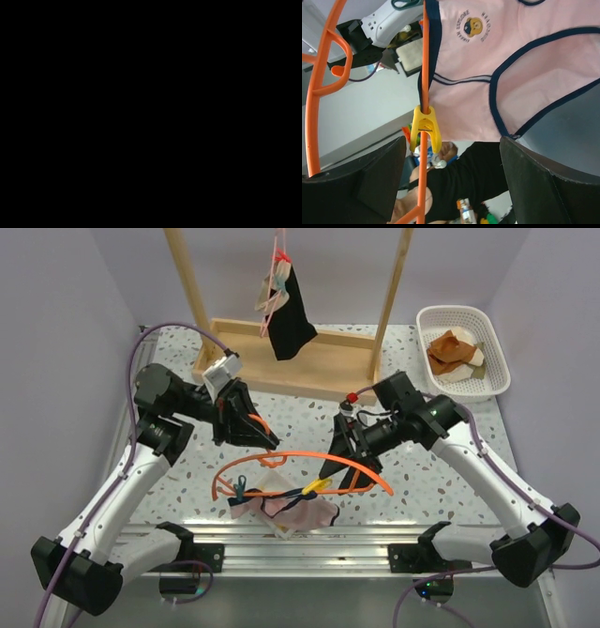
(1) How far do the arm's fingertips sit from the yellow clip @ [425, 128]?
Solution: The fingertips are 1.5 in from the yellow clip @ [425, 128].
